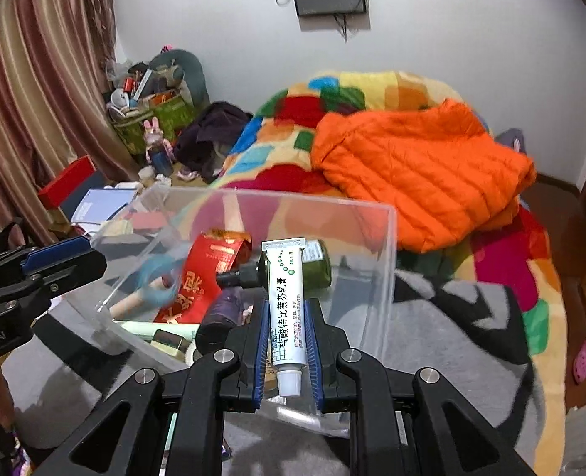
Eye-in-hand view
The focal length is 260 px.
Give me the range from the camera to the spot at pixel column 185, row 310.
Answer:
8.3 in
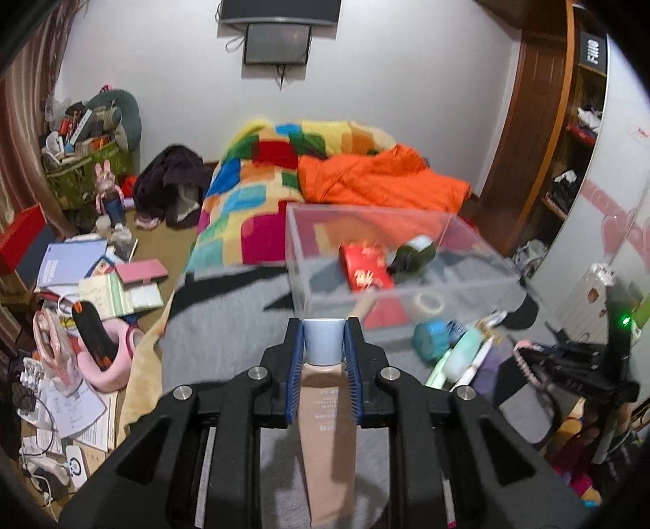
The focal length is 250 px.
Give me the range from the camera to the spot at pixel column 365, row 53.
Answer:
48.9 in
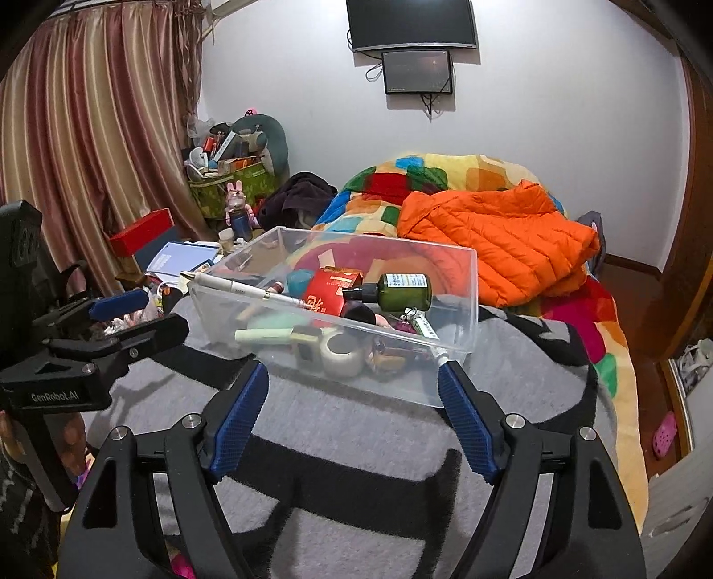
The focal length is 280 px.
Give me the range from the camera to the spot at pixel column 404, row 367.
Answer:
7.4 in
